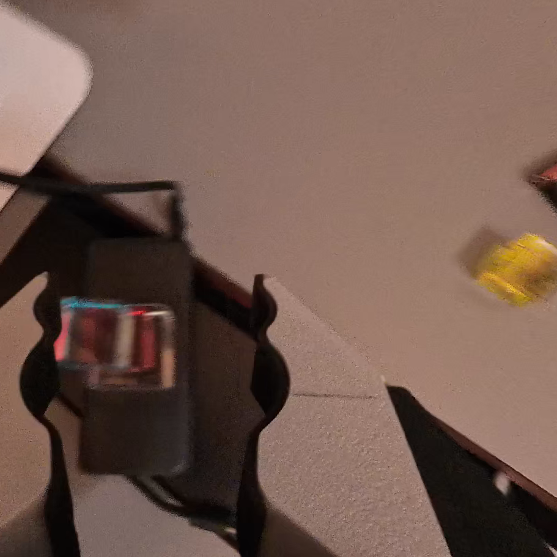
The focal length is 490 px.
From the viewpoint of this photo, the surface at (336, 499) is 0.073 meters away.
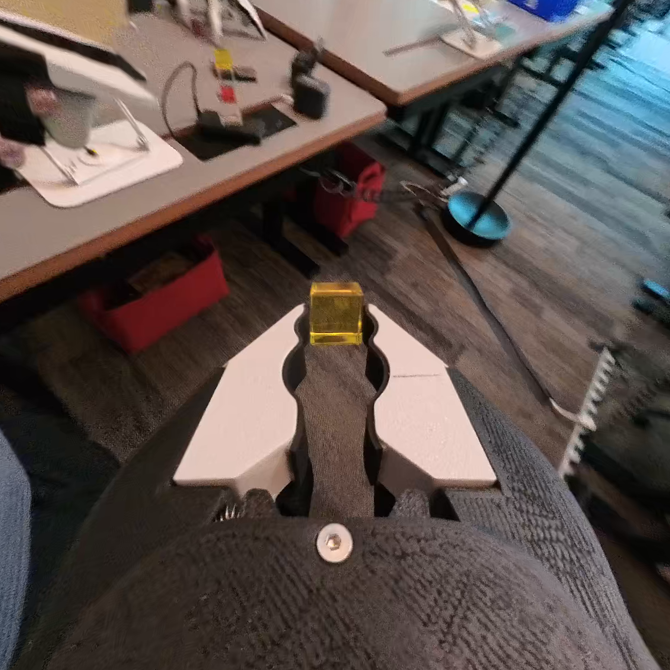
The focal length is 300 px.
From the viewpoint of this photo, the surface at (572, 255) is 1.758 meters away.
